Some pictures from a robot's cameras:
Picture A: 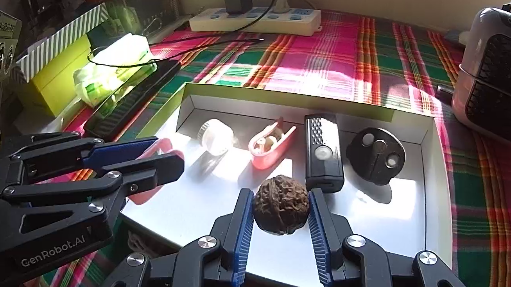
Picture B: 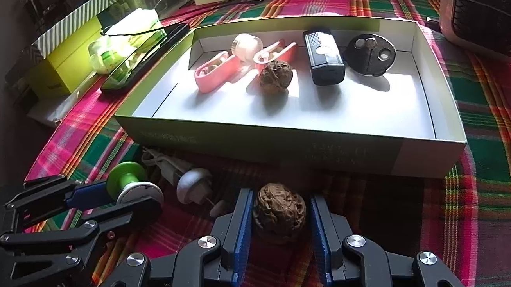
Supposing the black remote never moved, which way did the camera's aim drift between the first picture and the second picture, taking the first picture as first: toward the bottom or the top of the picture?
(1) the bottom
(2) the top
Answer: (1) the bottom
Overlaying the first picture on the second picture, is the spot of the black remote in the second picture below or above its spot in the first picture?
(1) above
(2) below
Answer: (1) above
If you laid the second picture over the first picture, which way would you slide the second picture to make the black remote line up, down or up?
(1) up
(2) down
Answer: (2) down
